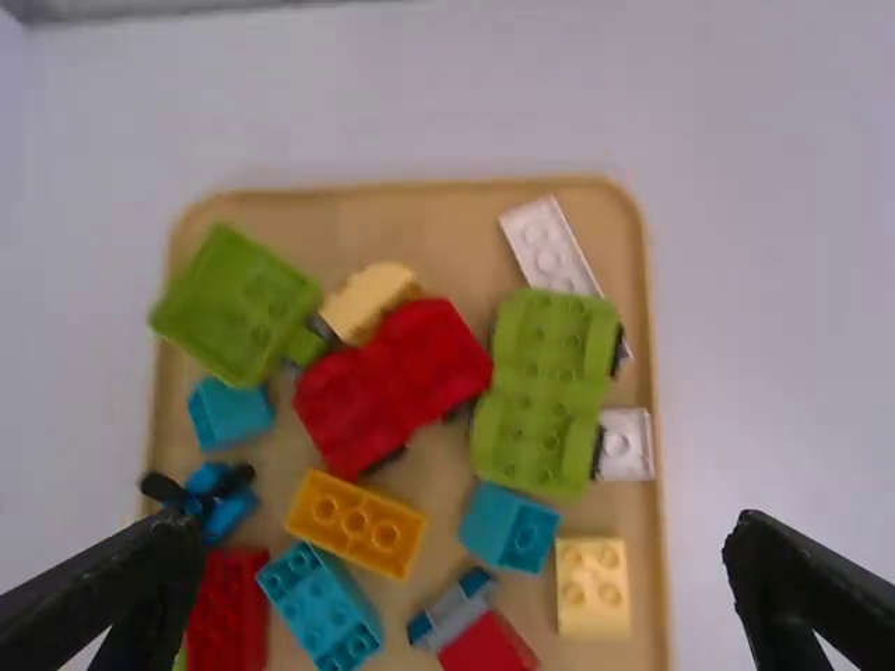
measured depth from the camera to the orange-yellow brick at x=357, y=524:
10 inches.
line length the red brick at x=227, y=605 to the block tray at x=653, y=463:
9 inches.
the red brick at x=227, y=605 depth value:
10 inches.
